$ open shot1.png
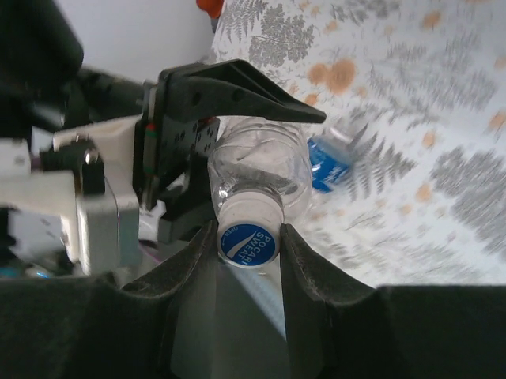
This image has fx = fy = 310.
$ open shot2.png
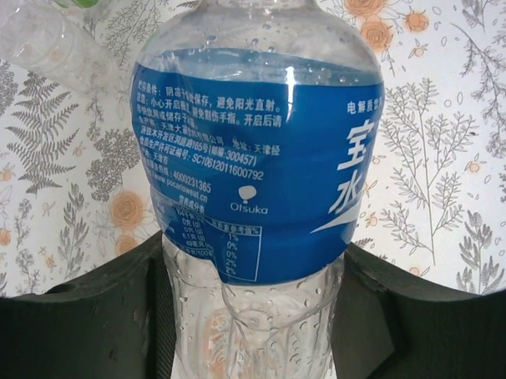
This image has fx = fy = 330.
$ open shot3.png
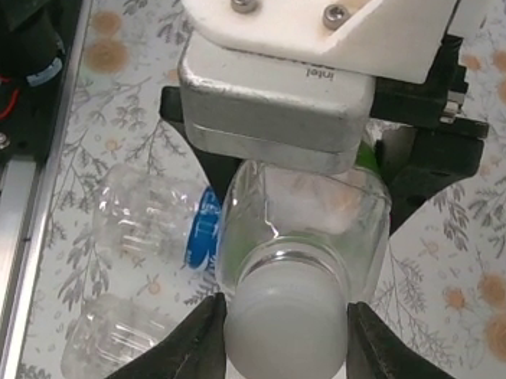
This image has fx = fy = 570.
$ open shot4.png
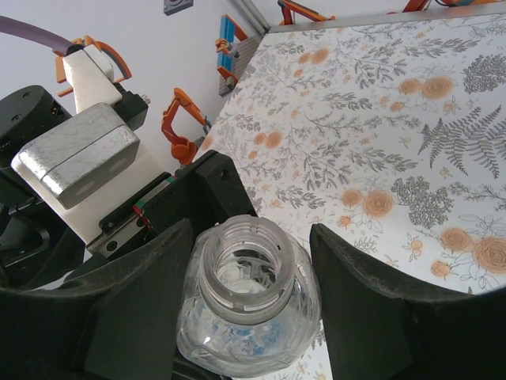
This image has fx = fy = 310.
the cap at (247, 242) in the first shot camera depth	11.3 cm
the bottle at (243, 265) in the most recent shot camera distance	13.1 cm
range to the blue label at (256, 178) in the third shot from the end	6.4 cm
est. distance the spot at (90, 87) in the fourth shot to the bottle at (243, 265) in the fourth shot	10.7 cm
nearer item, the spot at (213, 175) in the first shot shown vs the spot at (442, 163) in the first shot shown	the spot at (213, 175) in the first shot shown
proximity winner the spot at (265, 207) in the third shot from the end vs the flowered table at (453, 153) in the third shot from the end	the spot at (265, 207) in the third shot from the end
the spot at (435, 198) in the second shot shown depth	29.4 cm
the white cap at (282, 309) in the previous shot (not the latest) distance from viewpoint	13.2 cm
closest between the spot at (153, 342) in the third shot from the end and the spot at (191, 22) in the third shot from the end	the spot at (191, 22) in the third shot from the end
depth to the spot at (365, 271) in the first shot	39.0 cm
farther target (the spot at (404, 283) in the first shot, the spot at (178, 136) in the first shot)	the spot at (404, 283) in the first shot
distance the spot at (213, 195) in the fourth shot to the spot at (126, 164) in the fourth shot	5.3 cm
